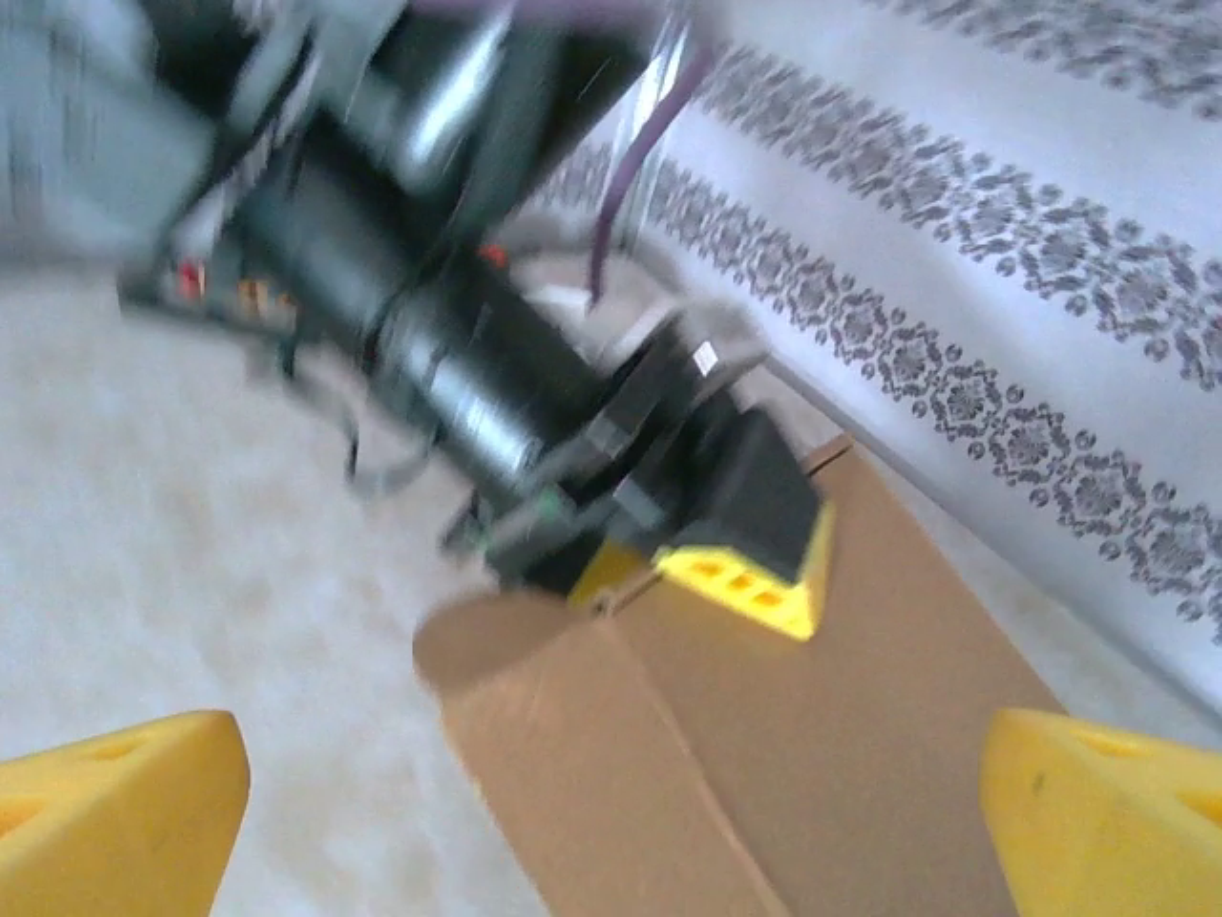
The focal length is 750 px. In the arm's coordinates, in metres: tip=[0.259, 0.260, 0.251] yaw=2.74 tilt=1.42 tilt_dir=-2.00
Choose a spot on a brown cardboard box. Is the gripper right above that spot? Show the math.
Brown cardboard box: at (673, 759)
Where the gripper would land: below the picture
Gap right in the picture ≈ 0.032 m
Gap up in the picture ≈ 0.057 m
Picture right, in the arm's axes = (cos(yaw), sin(yaw)) = (cos(2.74), sin(2.74)) = (-0.920, 0.391)
Picture up, in the arm's axes = (-sin(yaw), cos(yaw)) = (-0.391, -0.920)
Move = gap right * picture right + gap up * picture up = 0.032 * (-0.920, 0.391) + 0.057 * (-0.391, -0.920) = (-0.052, -0.040) m
New position = tip + move = (0.259, 0.260) + (-0.052, -0.040) = (0.207, 0.220) m
Distance to move = sqrt((-0.052)^2 + (-0.040)^2) = 0.066 m
Lined up (within 0.02 m)? 0.066 >= 0.02, so no
